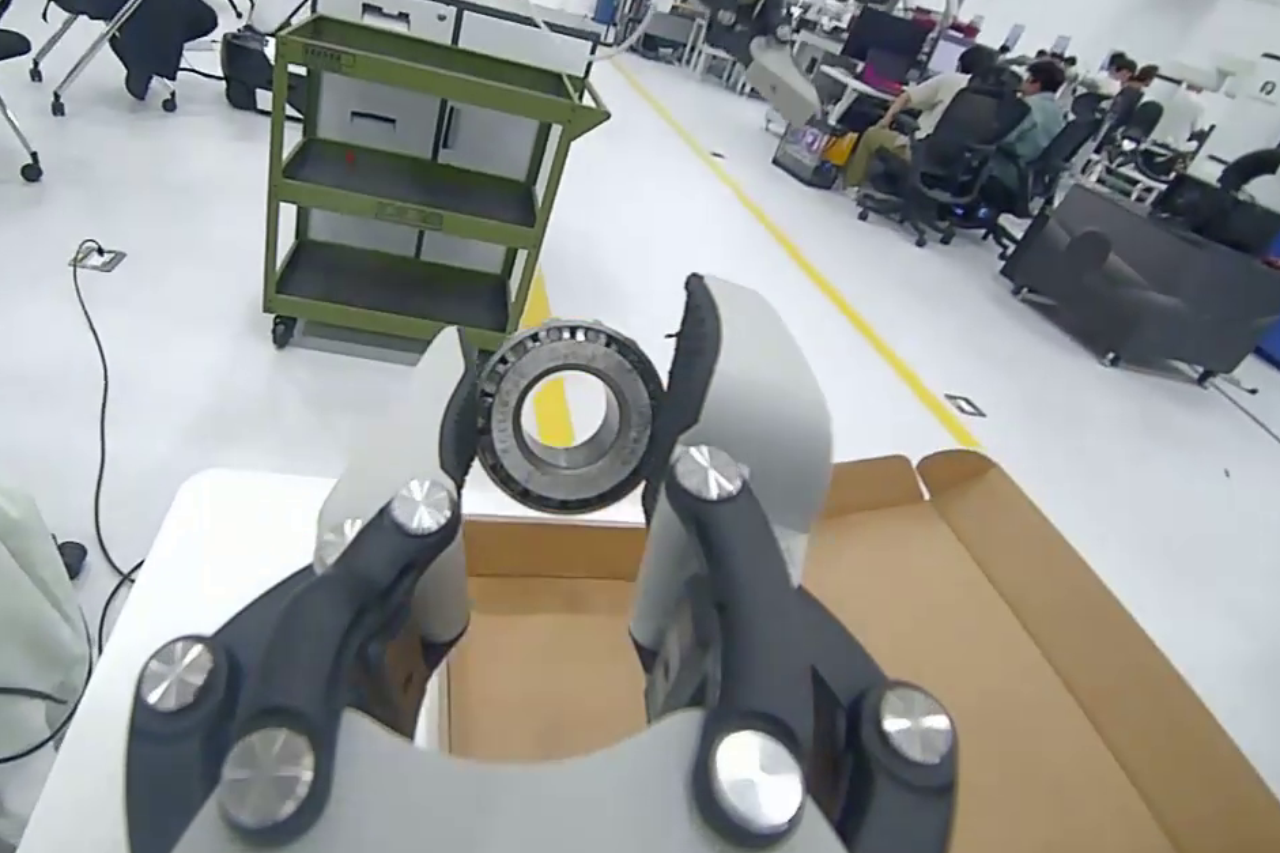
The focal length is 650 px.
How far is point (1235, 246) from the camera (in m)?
2.89
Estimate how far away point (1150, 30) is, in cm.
484.1
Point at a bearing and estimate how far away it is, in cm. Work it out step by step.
Pixel: (569, 483)
Endpoints: (542, 512), (587, 324)
Size in the image = sqrt((587 - 542)**2 + (512 - 324)**2) = 193 px
Physical size ~ 3.5 cm
Distance from the camera = focal length * physical size / size in the image = 650 * 3.5 / 193 = 11.8 cm
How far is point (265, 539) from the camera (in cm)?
54.7
